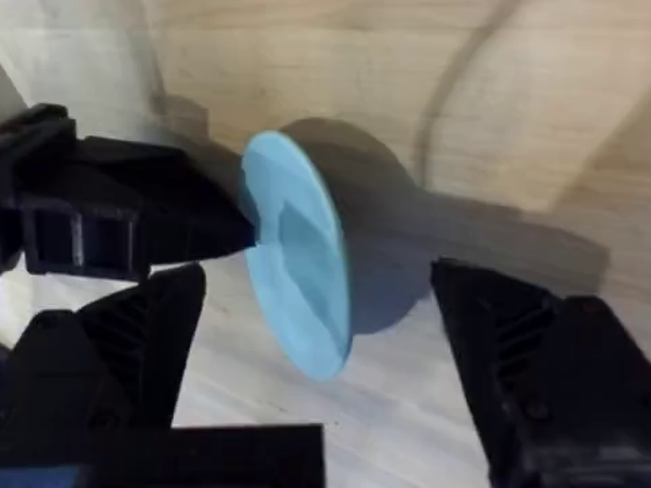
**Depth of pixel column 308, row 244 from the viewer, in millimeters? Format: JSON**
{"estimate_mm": 214}

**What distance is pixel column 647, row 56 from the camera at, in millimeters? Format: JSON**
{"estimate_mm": 157}

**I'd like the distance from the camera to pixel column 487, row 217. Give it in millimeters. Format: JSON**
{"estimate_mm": 203}

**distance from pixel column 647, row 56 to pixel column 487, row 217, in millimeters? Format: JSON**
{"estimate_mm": 75}

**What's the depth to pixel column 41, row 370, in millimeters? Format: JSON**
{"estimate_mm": 121}

